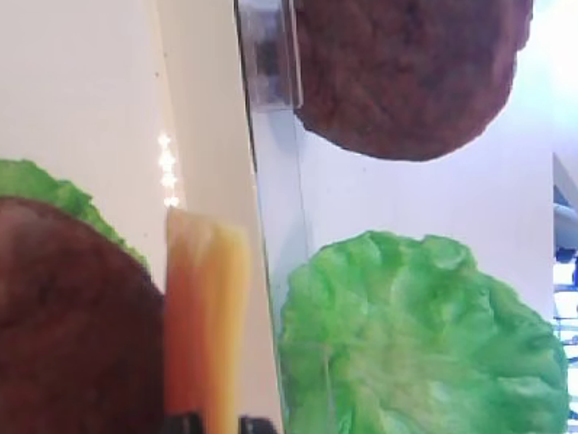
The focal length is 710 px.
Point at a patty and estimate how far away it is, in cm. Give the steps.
Location: (408, 48)
Edges: (299, 63), (514, 63)
Apparent size = 514 - 299 = 215 px
Actual size ≈ 7.4 cm
Depth = focal length × actual size / apparent size = 710 × 7.4 / 215 = 24.4 cm
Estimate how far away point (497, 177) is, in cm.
50.8
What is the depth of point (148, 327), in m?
0.17
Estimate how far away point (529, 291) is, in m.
0.58
